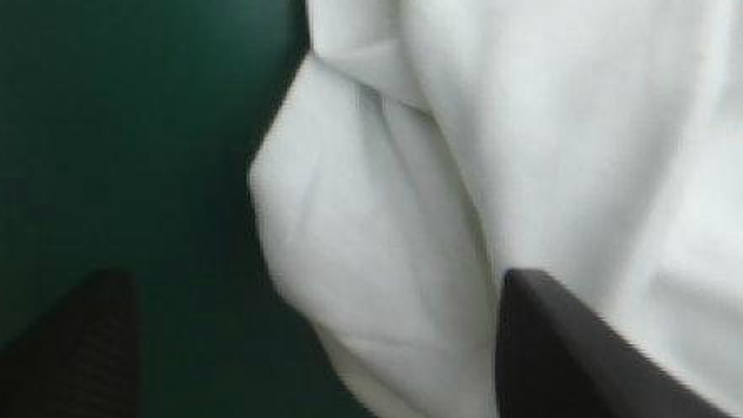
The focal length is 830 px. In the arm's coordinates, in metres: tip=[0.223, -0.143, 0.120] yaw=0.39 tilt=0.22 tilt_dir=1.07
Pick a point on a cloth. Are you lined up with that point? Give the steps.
Cloth: at (579, 71)
Going straight down, the gripper lands at: (294, 243)
Offset right in the picture ≈ 0.047 m
Offset up in the picture ≈ 0.032 m
Picture right, in the arm's axes = (cos(yaw), sin(yaw)) = (cos(0.39), sin(0.39)) = (0.925, 0.380)
Picture up, in the arm's axes = (-sin(yaw), cos(yaw)) = (-0.380, 0.925)
Move = offset right * picture right + offset up * picture up = 0.047 * (0.925, 0.380) + 0.032 * (-0.380, 0.925) = (0.031, 0.047) m
New position = tip + move = (0.223, -0.143) + (0.031, 0.047) = (0.254, -0.096) m
Distance to move = sqrt(0.031^2 + 0.047^2) = 0.056 m
Lined up (within 0.02 m)? 0.056 >= 0.02, so no
